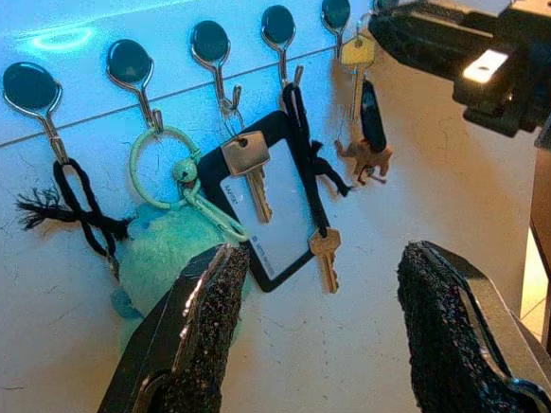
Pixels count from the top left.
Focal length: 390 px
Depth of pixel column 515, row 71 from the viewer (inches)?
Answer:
6.7 inches.
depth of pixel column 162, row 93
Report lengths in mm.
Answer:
197 millimetres.
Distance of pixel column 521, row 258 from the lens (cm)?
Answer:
43.1 centimetres.
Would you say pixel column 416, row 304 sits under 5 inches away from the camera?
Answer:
Yes.
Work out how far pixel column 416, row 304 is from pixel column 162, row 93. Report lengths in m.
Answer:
0.161 metres.
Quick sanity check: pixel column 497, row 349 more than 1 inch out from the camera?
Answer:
Yes.
